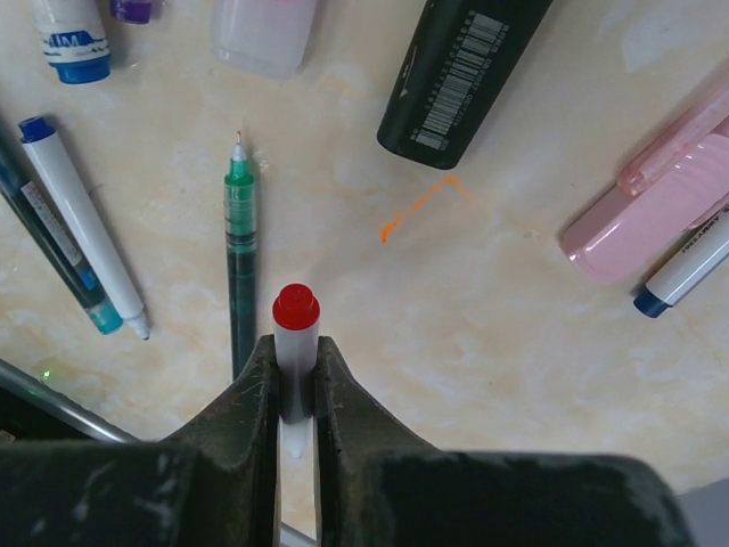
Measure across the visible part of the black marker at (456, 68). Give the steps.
True size ≈ 2.5 cm
Edge pixels: (412, 42), (499, 93)
Size in the image = √((499 - 412)² + (93 - 42)²) = 101 px
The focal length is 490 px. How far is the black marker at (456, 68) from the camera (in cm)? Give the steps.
Depth = focal length × true size / size in the image = 490 × 2.5 / 101 = 12.1 cm
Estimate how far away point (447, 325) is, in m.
0.181
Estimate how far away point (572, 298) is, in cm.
17.0
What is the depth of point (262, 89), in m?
0.134
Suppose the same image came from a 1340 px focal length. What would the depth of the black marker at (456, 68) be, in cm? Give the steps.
Depth = focal length × true size / size in the image = 1340 × 2.5 / 101 = 33.2 cm
